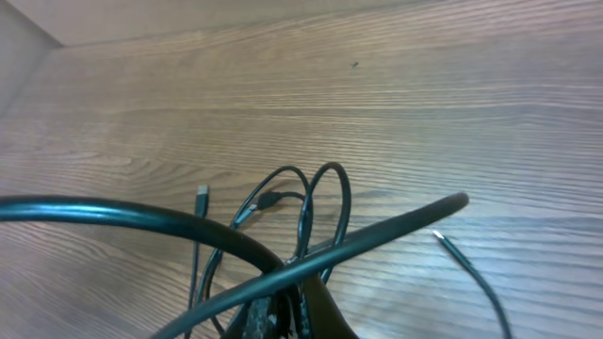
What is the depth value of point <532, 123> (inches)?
10.8 in
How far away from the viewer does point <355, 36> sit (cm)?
39.9 cm
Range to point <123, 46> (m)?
0.620 m
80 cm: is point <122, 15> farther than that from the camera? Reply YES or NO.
NO
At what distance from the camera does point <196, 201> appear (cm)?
37.7 cm
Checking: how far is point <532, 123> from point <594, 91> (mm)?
56 mm
